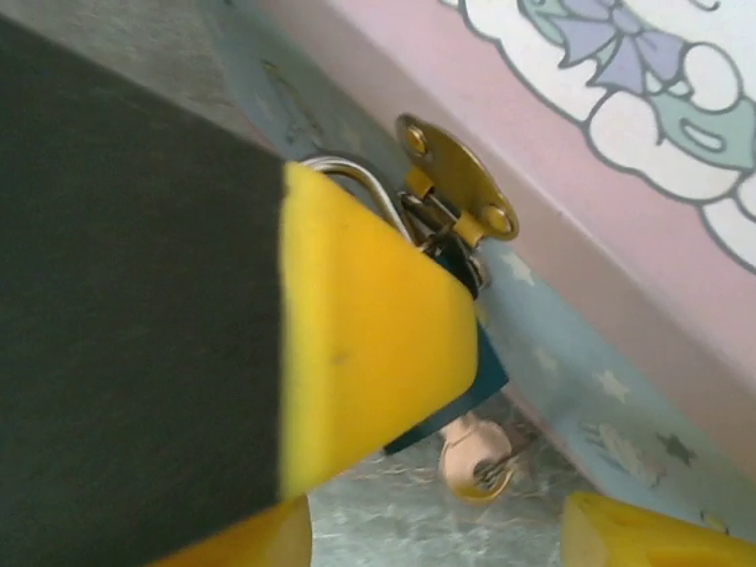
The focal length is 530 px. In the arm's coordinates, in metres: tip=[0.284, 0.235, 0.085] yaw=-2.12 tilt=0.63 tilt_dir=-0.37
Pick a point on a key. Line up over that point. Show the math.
Key: pixel (474, 465)
Going straight down, the gripper lands at: (466, 470)
Gap right in the image: about 0.002 m
Gap up in the image: about 0.002 m
Image right, in the arm's axes = (cos(yaw), sin(yaw)) = (cos(-2.12), sin(-2.12)) = (-0.522, -0.853)
Image up, in the arm's axes = (-sin(yaw), cos(yaw)) = (0.853, -0.522)
Move = gap right * image right + gap up * image up = 0.002 * (-0.522, -0.853) + 0.002 * (0.853, -0.522) = (0.001, -0.003) m
Goal = tip + move = (0.284, 0.235) + (0.001, -0.003) = (0.285, 0.232) m
Distance to move = sqrt(0.001^2 + (-0.003)^2) = 0.003 m
Lined up before the move (within 0.02 m)? 0.003 < 0.02, so yes
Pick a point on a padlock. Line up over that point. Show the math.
Padlock: pixel (487, 371)
Going straight down, the gripper lands at: (466, 470)
Gap right in the image: about 0.010 m
Gap up in the image: about 0.026 m
Image right, in the arm's axes = (cos(yaw), sin(yaw)) = (cos(-2.12), sin(-2.12)) = (-0.522, -0.853)
Image up, in the arm's axes = (-sin(yaw), cos(yaw)) = (0.853, -0.522)
Move = gap right * image right + gap up * image up = 0.010 * (-0.522, -0.853) + 0.026 * (0.853, -0.522) = (0.017, -0.022) m
Goal = tip + move = (0.284, 0.235) + (0.017, -0.022) = (0.301, 0.213) m
Distance to move = sqrt(0.017^2 + (-0.022)^2) = 0.028 m
Lined up before the move (within 0.02 m)? 0.028 >= 0.02, so no
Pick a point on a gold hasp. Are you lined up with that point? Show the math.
Gold hasp: pixel (458, 189)
Going straight down, the gripper lands at: (466, 470)
Gap right in the image: about 0.006 m
Gap up in the image: about 0.051 m
Image right, in the arm's axes = (cos(yaw), sin(yaw)) = (cos(-2.12), sin(-2.12)) = (-0.522, -0.853)
Image up, in the arm's axes = (-sin(yaw), cos(yaw)) = (0.853, -0.522)
Move = gap right * image right + gap up * image up = 0.006 * (-0.522, -0.853) + 0.051 * (0.853, -0.522) = (0.040, -0.032) m
Goal = tip + move = (0.284, 0.235) + (0.040, -0.032) = (0.324, 0.203) m
Distance to move = sqrt(0.040^2 + (-0.032)^2) = 0.051 m
Lined up (within 0.02 m)? 0.051 >= 0.02, so no
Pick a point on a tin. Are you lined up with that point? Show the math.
Tin: pixel (700, 270)
Going straight down, the gripper lands at: (466, 470)
Gap right in the image: about 0.036 m
Gap up in the image: about 0.036 m
Image right, in the arm's axes = (cos(yaw), sin(yaw)) = (cos(-2.12), sin(-2.12)) = (-0.522, -0.853)
Image up, in the arm's axes = (-sin(yaw), cos(yaw)) = (0.853, -0.522)
Move = gap right * image right + gap up * image up = 0.036 * (-0.522, -0.853) + 0.036 * (0.853, -0.522) = (0.012, -0.049) m
Goal = tip + move = (0.284, 0.235) + (0.012, -0.049) = (0.296, 0.186) m
Distance to move = sqrt(0.012^2 + (-0.049)^2) = 0.050 m
Lined up (within 0.02 m)? 0.050 >= 0.02, so no
